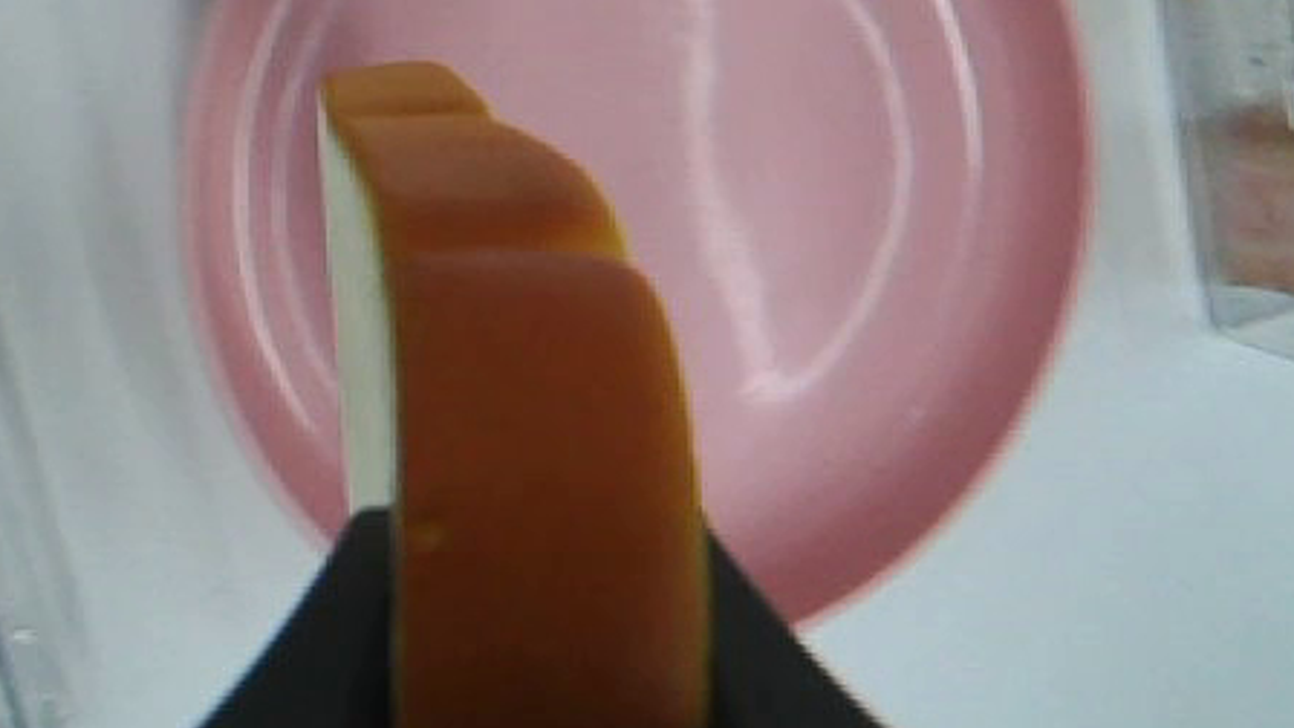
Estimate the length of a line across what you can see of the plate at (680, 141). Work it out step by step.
Actual size: about 20.2 cm
Edge pixels: (202, 51), (1085, 218)
Size in the image = sqrt((1085 - 202)^2 + (218 - 51)^2) = 899 px
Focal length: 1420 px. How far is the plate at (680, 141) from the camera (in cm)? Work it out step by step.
Depth = focal length * actual size / size in the image = 1420 * 20.2 / 899 = 31.9 cm
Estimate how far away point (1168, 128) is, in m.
0.38
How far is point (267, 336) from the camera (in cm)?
29.9
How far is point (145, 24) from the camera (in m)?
0.30
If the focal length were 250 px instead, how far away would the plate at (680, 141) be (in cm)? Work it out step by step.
Depth = focal length * actual size / size in the image = 250 * 20.2 / 899 = 5.6 cm
